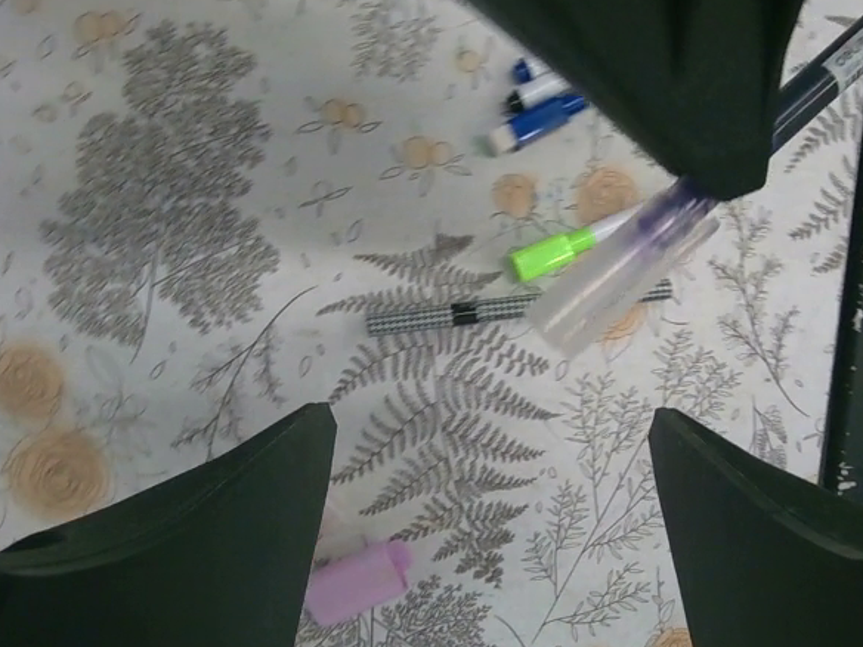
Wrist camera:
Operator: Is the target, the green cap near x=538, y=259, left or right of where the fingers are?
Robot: Hmm, right.
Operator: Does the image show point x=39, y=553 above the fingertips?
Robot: No.
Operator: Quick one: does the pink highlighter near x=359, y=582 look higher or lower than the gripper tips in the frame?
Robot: The pink highlighter near x=359, y=582 is lower in the frame.
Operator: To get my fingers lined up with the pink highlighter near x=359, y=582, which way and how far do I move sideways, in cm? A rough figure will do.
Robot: Roughly 6 centimetres left.
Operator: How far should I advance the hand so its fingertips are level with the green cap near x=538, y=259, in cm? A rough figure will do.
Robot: The green cap near x=538, y=259: 11 centimetres.
